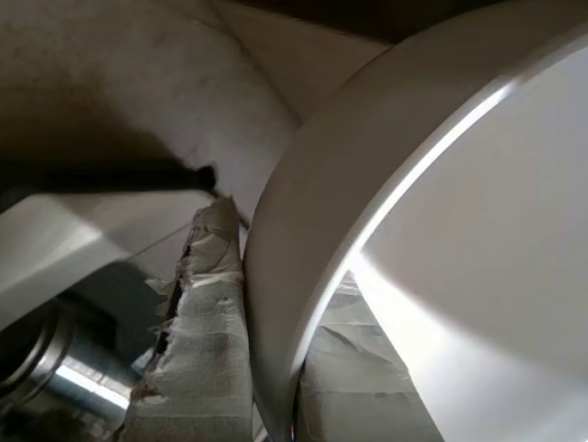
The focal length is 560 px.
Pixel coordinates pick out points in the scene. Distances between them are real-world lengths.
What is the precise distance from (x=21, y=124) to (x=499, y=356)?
604mm

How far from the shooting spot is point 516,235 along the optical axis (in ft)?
0.48

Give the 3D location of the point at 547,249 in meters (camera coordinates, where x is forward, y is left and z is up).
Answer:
(0.147, -0.061, -0.007)

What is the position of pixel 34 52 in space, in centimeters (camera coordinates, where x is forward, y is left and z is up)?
(58.9, 28.5, 18.6)

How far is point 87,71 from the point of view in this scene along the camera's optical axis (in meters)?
0.63

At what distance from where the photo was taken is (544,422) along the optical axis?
0.15 m

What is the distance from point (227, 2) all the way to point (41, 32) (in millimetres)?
206

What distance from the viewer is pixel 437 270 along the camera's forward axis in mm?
150

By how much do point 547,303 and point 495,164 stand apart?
4.0 cm

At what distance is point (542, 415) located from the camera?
0.493 ft

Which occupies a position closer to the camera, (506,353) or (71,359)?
(506,353)

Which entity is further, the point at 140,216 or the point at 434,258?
the point at 140,216

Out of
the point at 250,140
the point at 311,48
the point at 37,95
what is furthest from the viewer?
the point at 250,140

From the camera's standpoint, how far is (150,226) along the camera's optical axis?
0.47 metres

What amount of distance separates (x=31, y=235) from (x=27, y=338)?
140mm

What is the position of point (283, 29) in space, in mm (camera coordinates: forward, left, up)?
(515, 12, 171)

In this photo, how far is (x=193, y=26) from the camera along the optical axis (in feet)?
2.20

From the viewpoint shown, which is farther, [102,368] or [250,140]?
[250,140]

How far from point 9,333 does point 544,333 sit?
486 mm

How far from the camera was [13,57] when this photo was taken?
1.904 ft

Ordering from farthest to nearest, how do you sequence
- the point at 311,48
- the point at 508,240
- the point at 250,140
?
the point at 250,140 → the point at 311,48 → the point at 508,240

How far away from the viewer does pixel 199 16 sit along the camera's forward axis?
2.196ft

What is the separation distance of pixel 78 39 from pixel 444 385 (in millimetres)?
592
